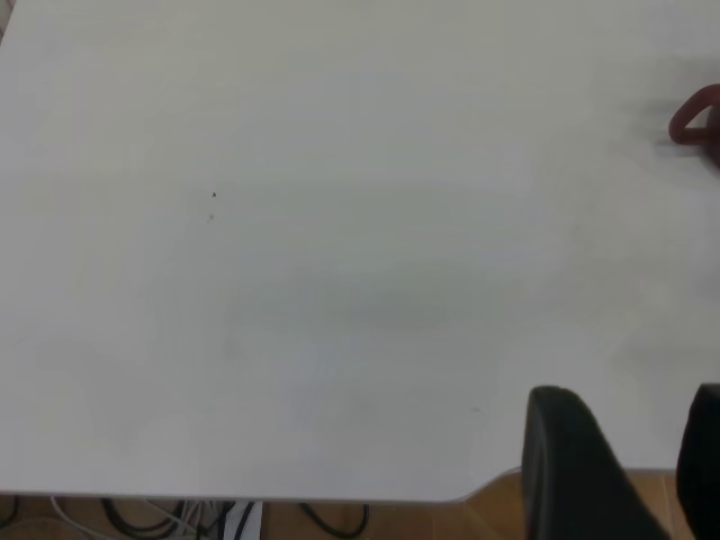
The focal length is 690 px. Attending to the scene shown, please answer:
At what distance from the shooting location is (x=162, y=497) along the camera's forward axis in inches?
18.23

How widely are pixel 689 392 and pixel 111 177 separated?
1.537 ft

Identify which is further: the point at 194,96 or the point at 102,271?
the point at 194,96

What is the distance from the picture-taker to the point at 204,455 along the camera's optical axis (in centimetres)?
46.8

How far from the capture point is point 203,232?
545 millimetres

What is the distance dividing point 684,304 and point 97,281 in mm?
436

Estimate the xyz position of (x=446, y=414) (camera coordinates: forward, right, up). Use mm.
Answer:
(474, 54, -94)

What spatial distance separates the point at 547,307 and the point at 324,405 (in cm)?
17.7

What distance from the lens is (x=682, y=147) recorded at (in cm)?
56.4

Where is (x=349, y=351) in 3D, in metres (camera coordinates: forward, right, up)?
(0.497, -0.013, -0.053)

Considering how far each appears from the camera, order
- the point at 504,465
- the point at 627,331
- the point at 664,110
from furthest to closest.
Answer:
the point at 664,110, the point at 627,331, the point at 504,465

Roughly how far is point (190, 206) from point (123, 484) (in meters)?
0.217

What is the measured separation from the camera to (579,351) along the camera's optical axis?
49.0cm

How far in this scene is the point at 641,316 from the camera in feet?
1.641

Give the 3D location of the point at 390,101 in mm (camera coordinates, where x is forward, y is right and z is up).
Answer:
(596, 20, 153)

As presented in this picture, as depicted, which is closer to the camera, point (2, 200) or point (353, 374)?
point (353, 374)

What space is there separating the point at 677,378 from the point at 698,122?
0.227m

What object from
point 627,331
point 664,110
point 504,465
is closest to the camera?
point 504,465

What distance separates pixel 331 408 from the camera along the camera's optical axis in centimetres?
47.9

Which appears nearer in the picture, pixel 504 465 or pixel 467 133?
pixel 504 465

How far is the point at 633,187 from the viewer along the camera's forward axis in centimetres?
54.9

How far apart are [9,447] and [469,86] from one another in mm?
455

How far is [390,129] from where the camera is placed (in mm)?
583
